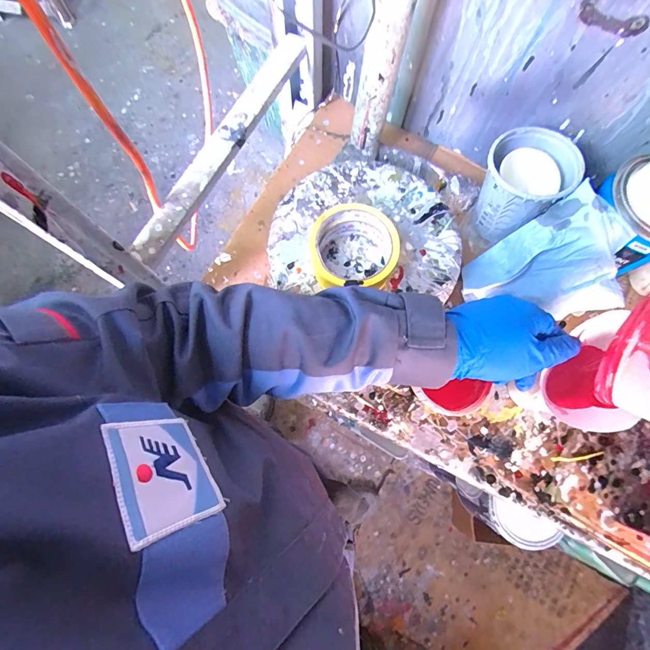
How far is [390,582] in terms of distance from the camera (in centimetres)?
115.8

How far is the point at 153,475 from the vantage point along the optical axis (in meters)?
0.195

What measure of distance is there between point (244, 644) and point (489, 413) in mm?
350

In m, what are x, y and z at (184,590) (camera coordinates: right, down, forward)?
(-0.074, 0.140, 0.192)

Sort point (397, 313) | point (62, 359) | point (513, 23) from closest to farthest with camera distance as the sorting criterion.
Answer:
point (62, 359)
point (397, 313)
point (513, 23)

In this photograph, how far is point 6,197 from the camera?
0.215 meters

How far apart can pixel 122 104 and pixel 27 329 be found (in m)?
1.796

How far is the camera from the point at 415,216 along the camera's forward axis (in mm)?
431

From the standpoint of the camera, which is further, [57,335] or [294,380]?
[294,380]

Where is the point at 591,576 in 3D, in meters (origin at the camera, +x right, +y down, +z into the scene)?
(0.850, 0.804, 1.167)

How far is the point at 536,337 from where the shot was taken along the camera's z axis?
29.8 centimetres

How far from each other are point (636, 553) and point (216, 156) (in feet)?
2.156

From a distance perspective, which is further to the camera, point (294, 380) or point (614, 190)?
point (614, 190)

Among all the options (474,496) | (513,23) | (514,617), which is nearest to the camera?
(513,23)

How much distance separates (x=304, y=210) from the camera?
16.95 inches

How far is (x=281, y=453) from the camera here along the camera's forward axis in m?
0.308

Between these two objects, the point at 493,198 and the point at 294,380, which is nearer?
the point at 294,380

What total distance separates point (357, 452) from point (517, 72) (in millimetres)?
1115

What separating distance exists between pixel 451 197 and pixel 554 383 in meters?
0.270

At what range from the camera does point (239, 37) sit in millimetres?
1055

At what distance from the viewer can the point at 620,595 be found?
112.2 cm

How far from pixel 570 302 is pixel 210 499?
443 mm

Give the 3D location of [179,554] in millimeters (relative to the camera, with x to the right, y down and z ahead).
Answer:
(-76, 119, 190)
